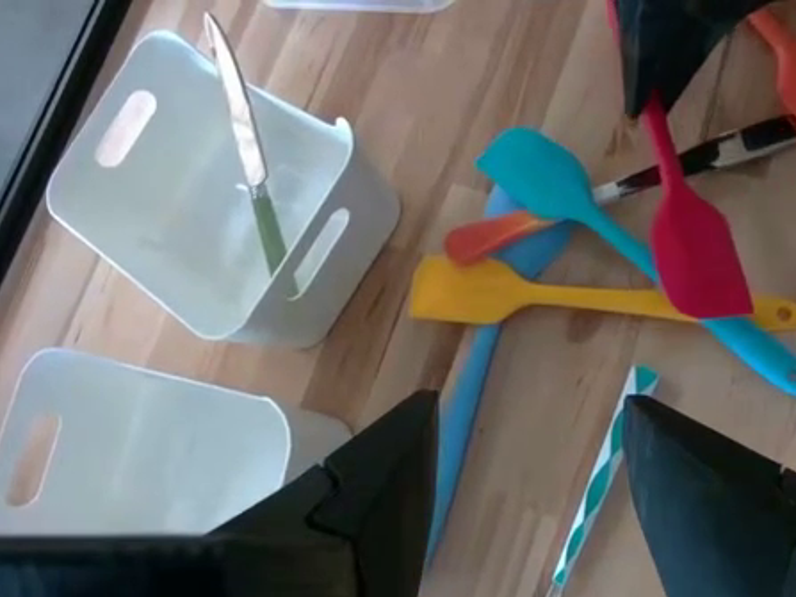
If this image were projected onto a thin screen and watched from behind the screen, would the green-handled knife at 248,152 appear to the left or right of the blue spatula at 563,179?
right
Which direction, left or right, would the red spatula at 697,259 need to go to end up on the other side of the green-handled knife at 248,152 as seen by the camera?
left
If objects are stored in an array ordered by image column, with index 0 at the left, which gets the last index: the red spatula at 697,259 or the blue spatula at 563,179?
the red spatula
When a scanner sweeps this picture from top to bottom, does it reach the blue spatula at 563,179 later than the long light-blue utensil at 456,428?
no
